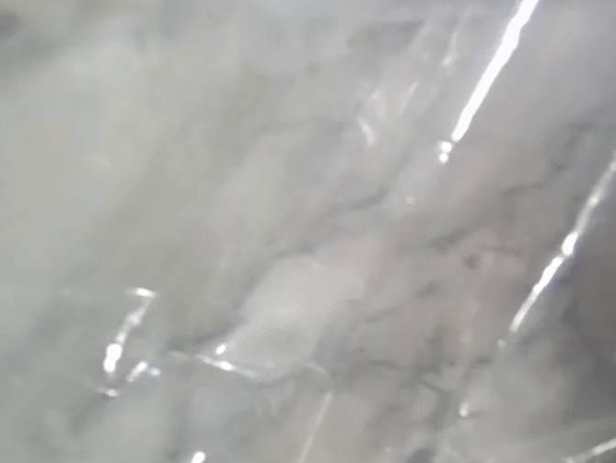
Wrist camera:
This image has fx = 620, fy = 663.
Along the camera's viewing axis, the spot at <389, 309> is 0.116 m out.
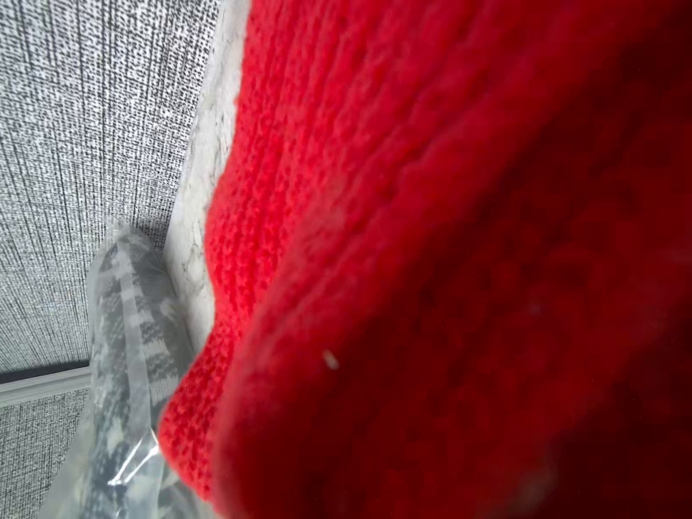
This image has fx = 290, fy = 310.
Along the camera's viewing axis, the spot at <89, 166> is 0.284 m out.
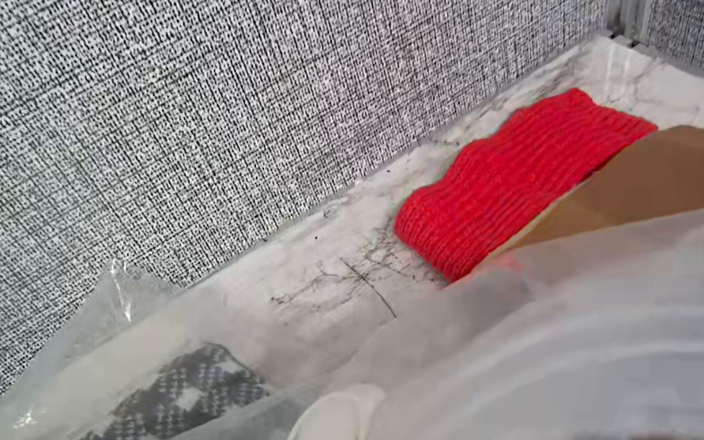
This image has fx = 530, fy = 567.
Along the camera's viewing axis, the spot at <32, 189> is 0.438 m out.
